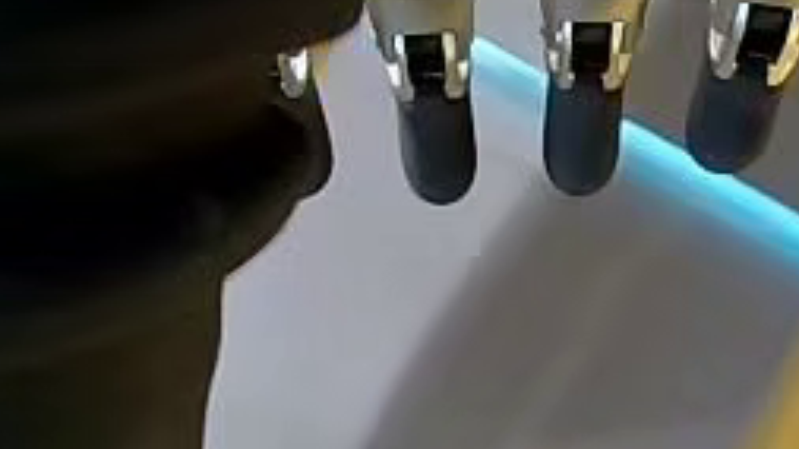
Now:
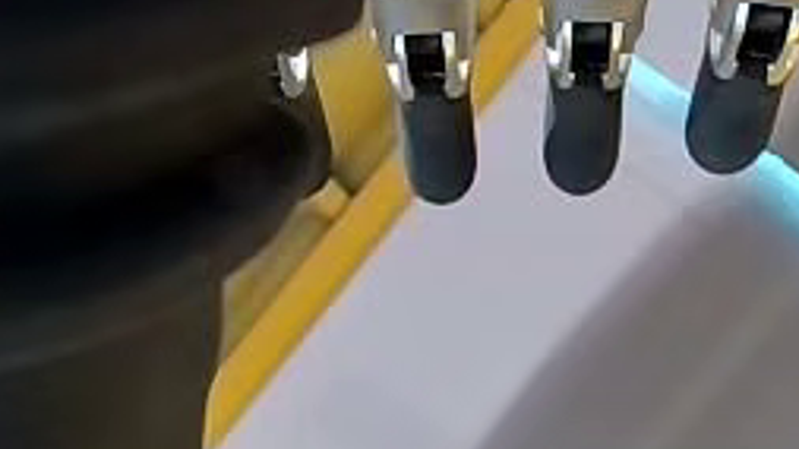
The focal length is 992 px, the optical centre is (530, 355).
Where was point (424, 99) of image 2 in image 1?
on the gripper
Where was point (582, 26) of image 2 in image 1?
on the gripper
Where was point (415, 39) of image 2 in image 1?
on the gripper
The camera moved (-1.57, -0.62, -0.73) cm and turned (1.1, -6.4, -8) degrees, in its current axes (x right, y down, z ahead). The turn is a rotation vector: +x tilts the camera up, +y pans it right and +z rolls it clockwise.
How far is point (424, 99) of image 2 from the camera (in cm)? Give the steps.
Same point in image 1: it moves with the camera, so can't triangulate
Depth ≈ 17.7 cm
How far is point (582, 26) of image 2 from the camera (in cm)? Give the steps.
Same point in image 1: it moves with the camera, so can't triangulate
Depth ≈ 17.0 cm
